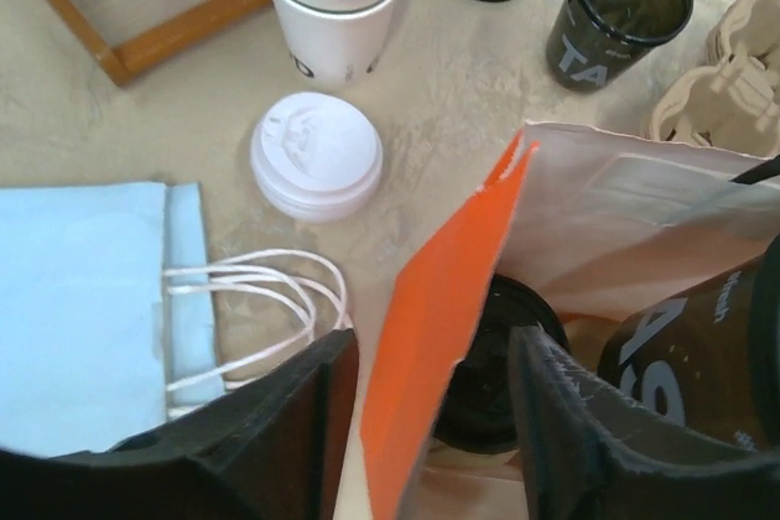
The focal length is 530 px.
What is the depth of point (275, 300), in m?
0.360
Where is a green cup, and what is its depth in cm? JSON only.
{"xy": [624, 13], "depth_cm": 43.0}
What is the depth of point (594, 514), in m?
0.077
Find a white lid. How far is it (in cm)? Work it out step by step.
Position in the image: (315, 140)
Edge pixels: (251, 156), (381, 156)
Apparent span = 381 − 251 = 130 px
Physical span ≈ 8.6 cm
Distance from the camera = focal length × physical span / apparent span = 530 × 8.6 / 130 = 35.1 cm
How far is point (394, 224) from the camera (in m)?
0.392
